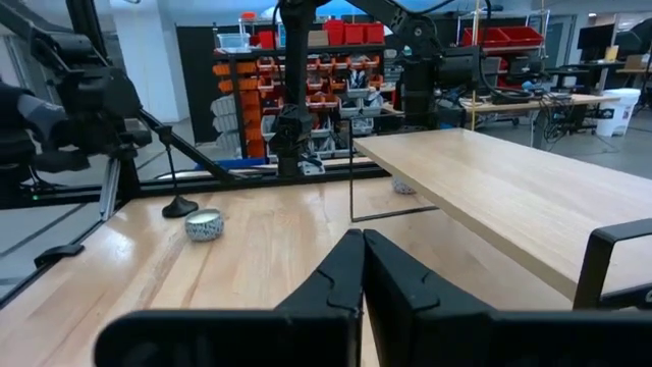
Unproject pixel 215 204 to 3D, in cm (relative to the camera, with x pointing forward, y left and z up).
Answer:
(70.0, 24.0, -3.9)

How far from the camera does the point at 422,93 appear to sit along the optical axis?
1.990 ft

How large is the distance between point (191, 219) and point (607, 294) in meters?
0.542

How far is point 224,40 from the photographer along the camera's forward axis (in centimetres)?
285.8

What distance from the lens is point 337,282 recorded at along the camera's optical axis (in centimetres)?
6.8

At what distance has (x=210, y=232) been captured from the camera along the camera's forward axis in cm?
54.8

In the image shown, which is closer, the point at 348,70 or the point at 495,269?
the point at 495,269

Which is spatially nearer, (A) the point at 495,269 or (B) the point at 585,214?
(B) the point at 585,214

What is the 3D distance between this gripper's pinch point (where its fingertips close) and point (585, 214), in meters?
0.224

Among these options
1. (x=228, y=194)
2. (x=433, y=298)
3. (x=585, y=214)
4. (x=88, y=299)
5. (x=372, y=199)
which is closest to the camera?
(x=433, y=298)

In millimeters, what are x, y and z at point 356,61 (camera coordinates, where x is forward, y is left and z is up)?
(2393, -199, 903)

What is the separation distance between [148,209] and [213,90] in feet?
11.397

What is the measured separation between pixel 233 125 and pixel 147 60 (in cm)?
228.5

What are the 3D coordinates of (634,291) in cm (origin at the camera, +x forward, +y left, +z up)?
(16.0, -14.9, -5.1)

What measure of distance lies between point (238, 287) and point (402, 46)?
0.508m

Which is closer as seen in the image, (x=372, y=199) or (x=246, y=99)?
(x=372, y=199)

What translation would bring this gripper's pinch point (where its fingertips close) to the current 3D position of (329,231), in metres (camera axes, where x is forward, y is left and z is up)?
(0.448, 0.009, -0.058)

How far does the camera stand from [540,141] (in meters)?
3.223

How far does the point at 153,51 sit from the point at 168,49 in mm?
188

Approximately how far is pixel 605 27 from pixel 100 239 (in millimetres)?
5684

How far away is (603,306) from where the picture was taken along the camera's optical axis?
15.5 cm

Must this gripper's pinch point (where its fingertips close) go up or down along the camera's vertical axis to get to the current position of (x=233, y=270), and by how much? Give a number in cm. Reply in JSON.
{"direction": "down", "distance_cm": 9.9}

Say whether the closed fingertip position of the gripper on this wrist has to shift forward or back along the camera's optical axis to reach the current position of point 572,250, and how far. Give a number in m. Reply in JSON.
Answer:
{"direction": "forward", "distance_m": 0.090}

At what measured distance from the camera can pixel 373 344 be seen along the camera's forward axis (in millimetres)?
327

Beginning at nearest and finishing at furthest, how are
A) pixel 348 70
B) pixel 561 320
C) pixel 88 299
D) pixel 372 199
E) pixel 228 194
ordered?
pixel 561 320 → pixel 88 299 → pixel 372 199 → pixel 228 194 → pixel 348 70

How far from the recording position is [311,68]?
2381 mm

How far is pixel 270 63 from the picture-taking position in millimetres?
2335
